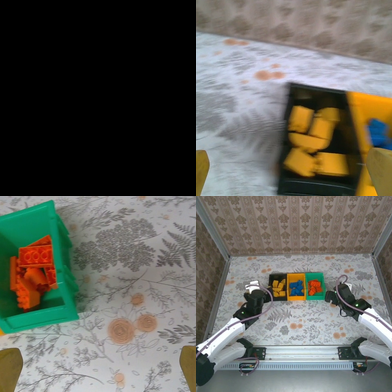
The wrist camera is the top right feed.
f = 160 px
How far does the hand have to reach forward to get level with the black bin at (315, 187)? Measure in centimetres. About 7.8 cm
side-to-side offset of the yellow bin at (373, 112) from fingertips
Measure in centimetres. Right 18.4 cm
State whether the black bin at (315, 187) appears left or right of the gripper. Right
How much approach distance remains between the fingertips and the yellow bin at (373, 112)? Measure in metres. About 0.217 m
